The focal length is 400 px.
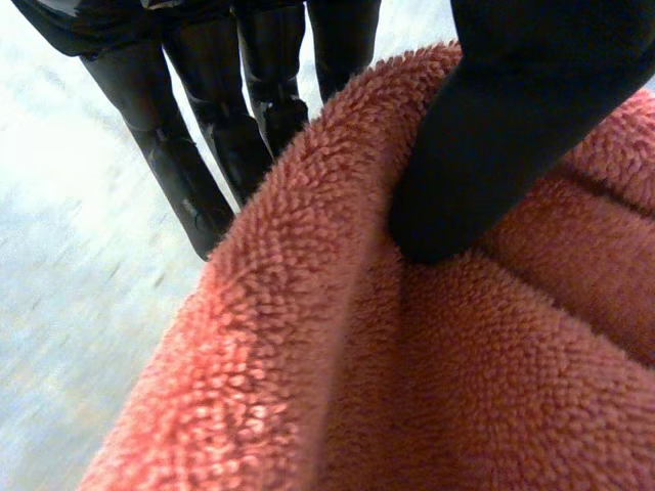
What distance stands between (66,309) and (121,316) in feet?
0.224

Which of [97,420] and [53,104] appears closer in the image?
[97,420]

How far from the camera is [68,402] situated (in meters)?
0.484

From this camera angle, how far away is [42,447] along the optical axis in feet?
1.531

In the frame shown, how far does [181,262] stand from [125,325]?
10.9 centimetres

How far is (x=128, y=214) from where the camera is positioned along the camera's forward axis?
22.21 inches

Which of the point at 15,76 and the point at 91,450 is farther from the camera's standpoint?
the point at 15,76

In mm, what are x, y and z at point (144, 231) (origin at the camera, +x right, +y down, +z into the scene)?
(-258, -24, 562)

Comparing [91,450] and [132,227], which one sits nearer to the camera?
[91,450]

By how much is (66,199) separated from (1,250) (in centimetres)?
9.9

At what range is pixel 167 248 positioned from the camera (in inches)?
22.11

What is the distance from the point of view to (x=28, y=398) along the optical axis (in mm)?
478

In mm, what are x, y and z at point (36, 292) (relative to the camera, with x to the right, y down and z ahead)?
(-376, 56, 513)

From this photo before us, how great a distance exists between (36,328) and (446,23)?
87.3 cm

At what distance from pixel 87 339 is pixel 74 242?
0.433ft

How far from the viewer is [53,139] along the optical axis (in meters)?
0.573

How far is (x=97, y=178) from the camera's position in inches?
22.44

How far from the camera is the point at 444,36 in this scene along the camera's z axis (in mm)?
788

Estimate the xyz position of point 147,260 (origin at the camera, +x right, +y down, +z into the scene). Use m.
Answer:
(-0.249, 0.016, 0.552)

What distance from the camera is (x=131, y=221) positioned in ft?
1.845

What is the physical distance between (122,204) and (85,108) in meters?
0.165
